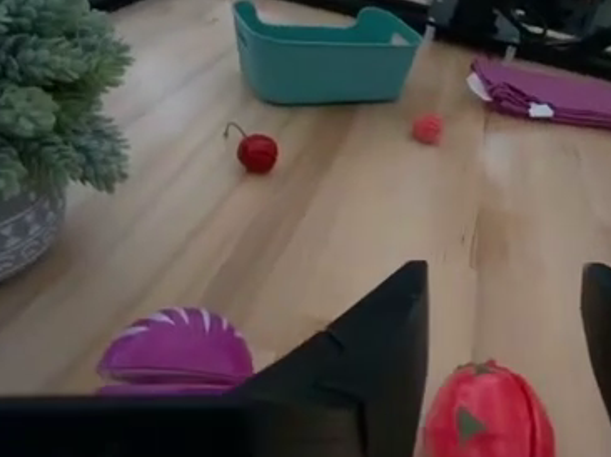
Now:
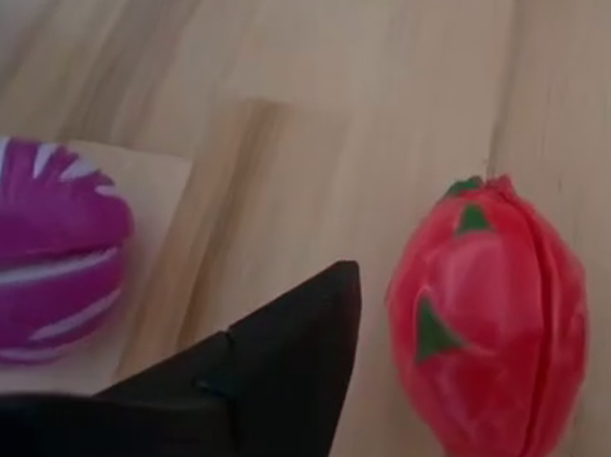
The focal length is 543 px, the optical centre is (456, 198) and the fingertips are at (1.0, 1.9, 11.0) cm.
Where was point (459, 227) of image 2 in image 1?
[476, 374]
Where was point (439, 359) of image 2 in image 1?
[473, 440]
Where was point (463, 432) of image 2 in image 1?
out of view
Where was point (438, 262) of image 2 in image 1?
[466, 390]
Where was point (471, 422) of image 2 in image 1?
out of view
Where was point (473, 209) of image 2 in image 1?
[481, 368]
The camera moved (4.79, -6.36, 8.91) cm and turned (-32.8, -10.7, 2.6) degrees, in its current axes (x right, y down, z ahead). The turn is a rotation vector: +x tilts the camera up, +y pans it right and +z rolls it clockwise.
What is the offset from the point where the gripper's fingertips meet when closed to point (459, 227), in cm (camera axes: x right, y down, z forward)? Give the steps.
In image 1: (476, 374)
Lens distortion: small
Corrected for the turn = (476, 374) rotated by (32.8, 10.7, -2.6) degrees = (582, 50)
Parallax in y = 50 - 227 = -177 px
Pixels from centre = 50 - 198 = -148 px
Depth = (focal length · move down - pixels from centre · move ahead) / parallax = (543 · (-6.36) - (-148) · 8.91) / (-177) = (-3453.48 - (-1318.68)) / (-177) = -2134.8 / (-177) = 12.1 cm
Right of the camera = (x - centre x) · depth / focal length = (459 - 456) · 12.1 / 543 = 0.1 cm
Down from the camera = (y - centre y) · depth / focal length = (227 - 198) · 12.1 / 543 = 0.6 cm
Offset = (right, down, depth) - fingertips = (0.1, 0.6, 12.1) - (1.0, 1.9, 11.0) = (-0.9, -1.3, 1.1) cm
Would the fingertips close on that exact spot? maybe
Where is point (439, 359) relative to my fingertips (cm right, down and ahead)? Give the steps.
In image 1: (473, 440)
Lens distortion: small
Corrected for the turn = (473, 440) rotated by (32.8, 10.7, -2.6) degrees = (577, 112)
Parallax in y = 112 - 359 = -247 px
Pixels from centre = 112 - 198 = -86 px
Depth = (focal length · move down - pixels from centre · move ahead) / parallax = (543 · (-6.36) - (-86) · 8.91) / (-247) = (-3453.48 - (-766.26)) / (-247) = -2687.22 / (-247) = 10.9 cm
Right of the camera = (x - centre x) · depth / focal length = (439 - 456) · 10.9 / 543 = -0.3 cm
Down from the camera = (y - centre y) · depth / focal length = (359 - 198) · 10.9 / 543 = 3.2 cm
Offset = (right, down, depth) - fingertips = (-0.3, 3.2, 10.9) - (1.0, 1.9, 11.0) = (-1.3, 1.3, -0.1) cm
Would the fingertips close on that exact spot? maybe
